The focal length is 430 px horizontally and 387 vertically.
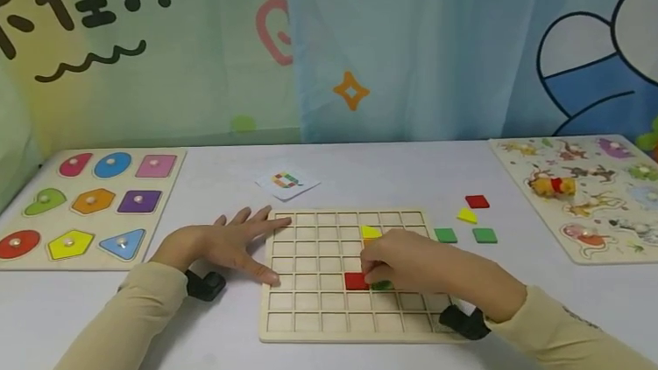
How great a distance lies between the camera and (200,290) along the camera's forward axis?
46.6 centimetres

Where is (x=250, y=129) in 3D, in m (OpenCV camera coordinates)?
(-0.144, -0.114, 0.782)

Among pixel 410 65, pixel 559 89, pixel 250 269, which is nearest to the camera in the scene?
pixel 250 269

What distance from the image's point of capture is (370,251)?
47.5 centimetres

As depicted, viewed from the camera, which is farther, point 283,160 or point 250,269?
point 283,160

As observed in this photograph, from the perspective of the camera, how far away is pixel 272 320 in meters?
0.47

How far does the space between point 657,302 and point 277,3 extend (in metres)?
0.64

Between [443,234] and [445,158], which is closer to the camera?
[443,234]

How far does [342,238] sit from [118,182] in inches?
14.33

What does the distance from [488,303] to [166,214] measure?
43.1 centimetres

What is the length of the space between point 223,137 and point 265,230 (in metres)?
0.29

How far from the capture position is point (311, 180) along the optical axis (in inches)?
26.83

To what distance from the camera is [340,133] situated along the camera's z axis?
0.79 meters

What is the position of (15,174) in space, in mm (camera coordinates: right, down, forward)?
(-480, -18, 611)

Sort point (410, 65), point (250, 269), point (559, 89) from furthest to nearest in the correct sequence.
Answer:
point (559, 89), point (410, 65), point (250, 269)

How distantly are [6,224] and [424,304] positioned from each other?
0.57m

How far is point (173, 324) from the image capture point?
1.496ft

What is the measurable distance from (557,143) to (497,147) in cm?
10.0

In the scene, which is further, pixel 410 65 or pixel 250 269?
pixel 410 65

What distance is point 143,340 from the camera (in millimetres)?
390

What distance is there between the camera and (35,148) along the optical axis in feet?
2.20

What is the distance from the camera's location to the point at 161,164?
0.69m

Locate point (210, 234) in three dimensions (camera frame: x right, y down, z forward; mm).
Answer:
(-133, 62, 470)
